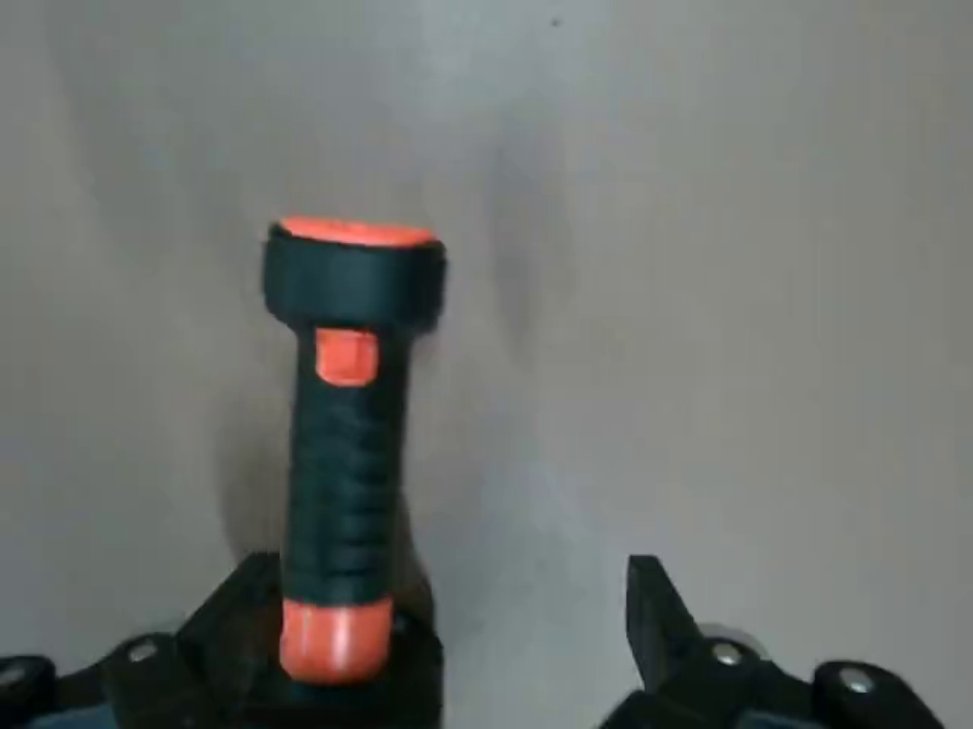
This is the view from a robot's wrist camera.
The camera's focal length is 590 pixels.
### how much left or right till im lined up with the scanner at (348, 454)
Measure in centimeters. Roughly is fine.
left: 3

